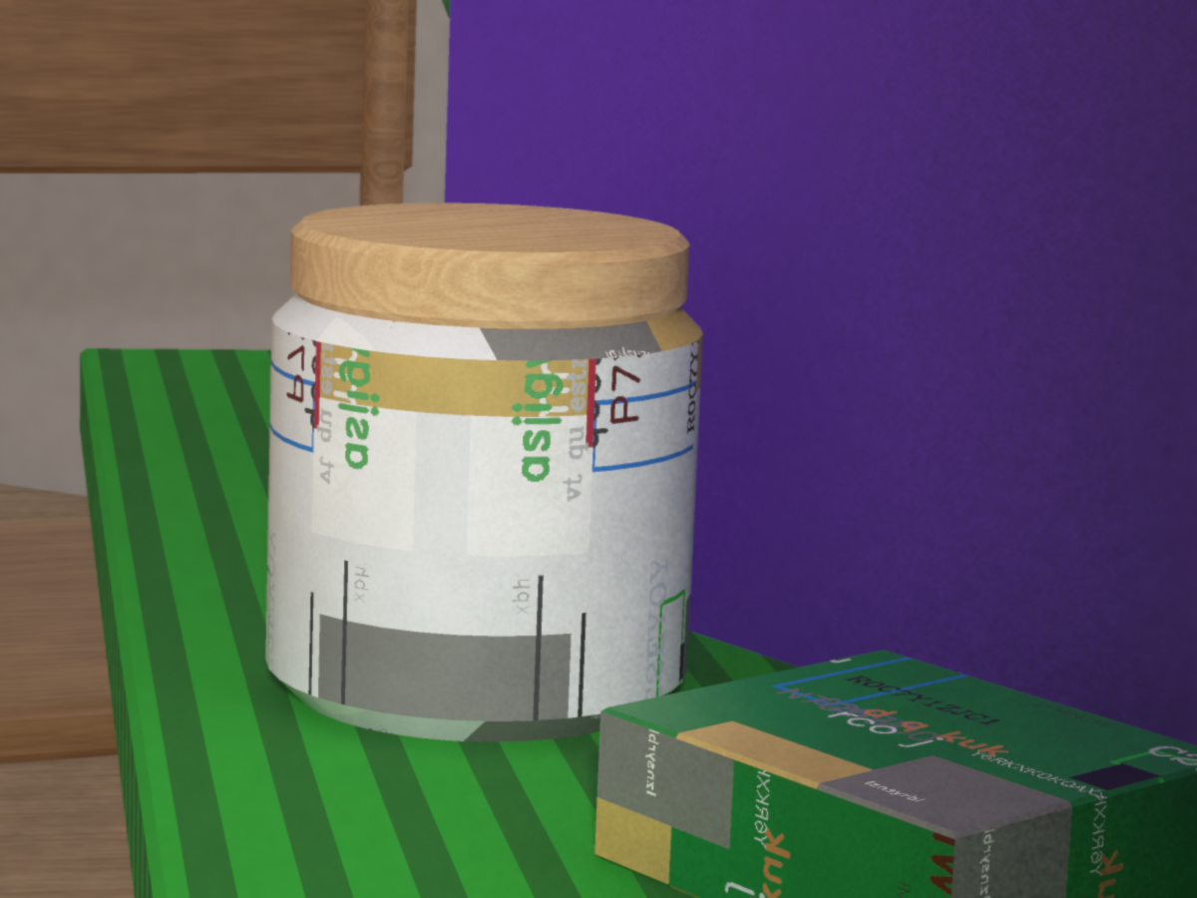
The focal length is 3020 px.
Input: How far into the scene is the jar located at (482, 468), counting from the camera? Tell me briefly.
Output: 577 mm or so.
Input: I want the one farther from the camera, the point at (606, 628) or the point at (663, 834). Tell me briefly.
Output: Farther: the point at (606, 628)
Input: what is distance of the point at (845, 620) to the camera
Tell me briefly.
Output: About 646 mm.
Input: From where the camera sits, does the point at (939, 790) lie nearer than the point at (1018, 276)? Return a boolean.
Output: true
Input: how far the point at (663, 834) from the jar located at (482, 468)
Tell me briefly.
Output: They're about 95 mm apart.
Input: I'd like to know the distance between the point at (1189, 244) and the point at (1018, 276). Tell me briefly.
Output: Best guess: 43 mm.
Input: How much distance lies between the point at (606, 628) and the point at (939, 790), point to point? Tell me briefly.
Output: 122 mm
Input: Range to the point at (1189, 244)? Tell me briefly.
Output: The depth is 565 mm.
